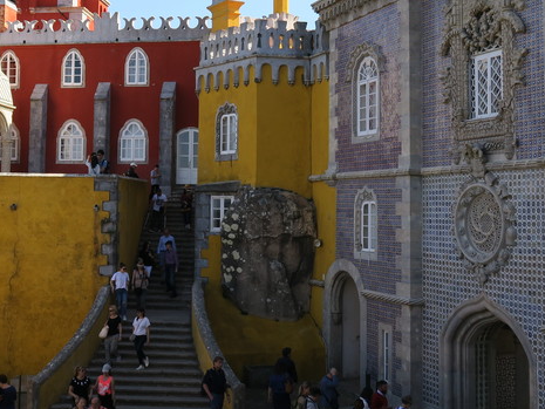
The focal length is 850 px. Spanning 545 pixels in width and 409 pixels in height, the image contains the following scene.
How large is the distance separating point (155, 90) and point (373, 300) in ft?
45.7

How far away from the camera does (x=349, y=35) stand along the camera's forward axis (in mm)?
19633

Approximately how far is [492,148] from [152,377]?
8.45 m

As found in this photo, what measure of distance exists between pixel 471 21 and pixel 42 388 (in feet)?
35.3

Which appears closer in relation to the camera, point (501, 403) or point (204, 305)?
point (501, 403)

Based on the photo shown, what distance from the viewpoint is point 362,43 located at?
19.0 metres

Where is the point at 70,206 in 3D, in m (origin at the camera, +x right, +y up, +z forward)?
(-4.97, -0.06, 20.61)

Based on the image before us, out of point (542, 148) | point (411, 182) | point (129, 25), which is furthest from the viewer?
point (129, 25)

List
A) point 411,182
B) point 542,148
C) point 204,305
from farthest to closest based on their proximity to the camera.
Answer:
point 204,305
point 411,182
point 542,148

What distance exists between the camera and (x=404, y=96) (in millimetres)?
17153

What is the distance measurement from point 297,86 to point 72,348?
29.1ft

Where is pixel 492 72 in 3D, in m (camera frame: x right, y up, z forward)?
(3.85, 2.34, 15.09)

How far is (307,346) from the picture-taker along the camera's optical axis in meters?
21.4

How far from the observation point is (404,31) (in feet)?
56.3

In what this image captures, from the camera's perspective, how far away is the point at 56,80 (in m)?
29.5

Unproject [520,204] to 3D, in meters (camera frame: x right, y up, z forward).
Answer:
(4.07, 0.02, 14.37)

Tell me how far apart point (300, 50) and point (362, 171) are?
4617mm

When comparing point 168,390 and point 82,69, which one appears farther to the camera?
point 82,69

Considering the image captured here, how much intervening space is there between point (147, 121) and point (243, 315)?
34.2ft

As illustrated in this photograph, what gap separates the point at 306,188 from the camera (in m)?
22.0

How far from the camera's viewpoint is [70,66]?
29468 mm

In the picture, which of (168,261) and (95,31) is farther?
(95,31)

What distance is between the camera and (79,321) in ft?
67.5
